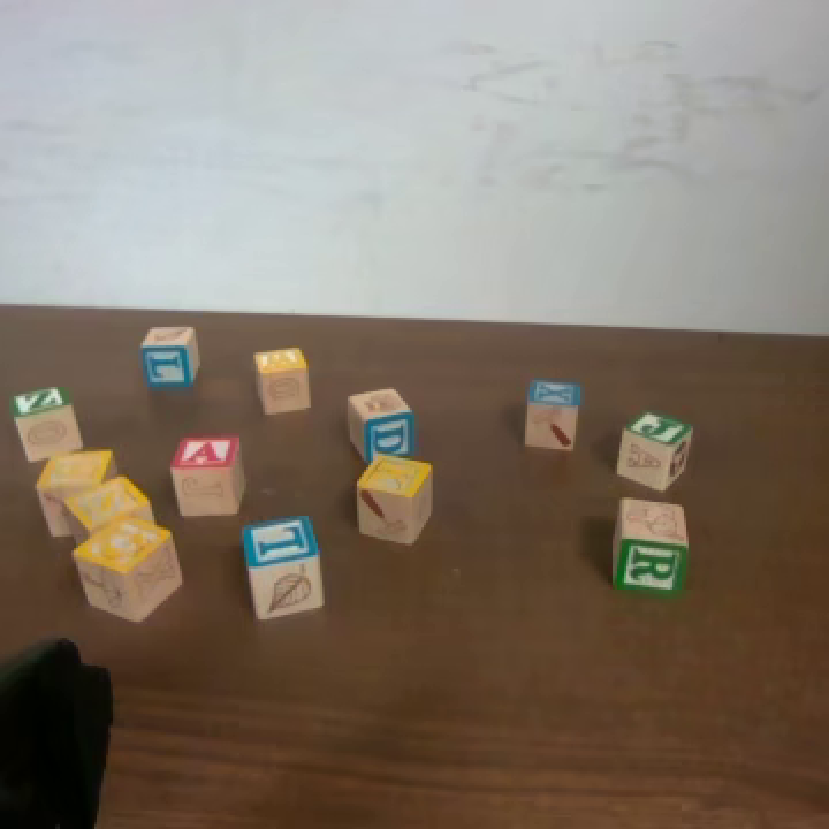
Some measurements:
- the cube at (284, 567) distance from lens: 32.1 cm.
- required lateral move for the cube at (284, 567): Left.
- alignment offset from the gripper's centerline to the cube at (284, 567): 7.4 cm left and 12.3 cm down.
